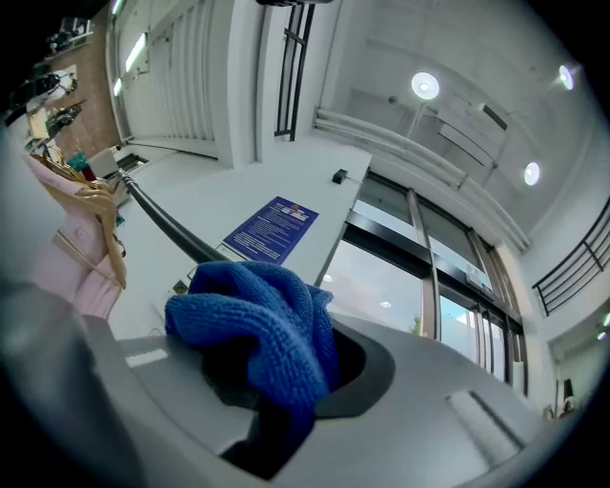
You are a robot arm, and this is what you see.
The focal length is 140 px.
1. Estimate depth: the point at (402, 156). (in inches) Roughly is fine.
85 in
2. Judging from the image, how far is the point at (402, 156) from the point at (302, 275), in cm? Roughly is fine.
298 cm
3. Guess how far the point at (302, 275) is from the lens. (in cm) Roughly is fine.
57 cm
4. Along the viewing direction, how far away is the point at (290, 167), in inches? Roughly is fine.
49 in
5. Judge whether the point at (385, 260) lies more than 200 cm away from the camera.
no
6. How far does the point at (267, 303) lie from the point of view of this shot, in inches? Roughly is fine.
3 in
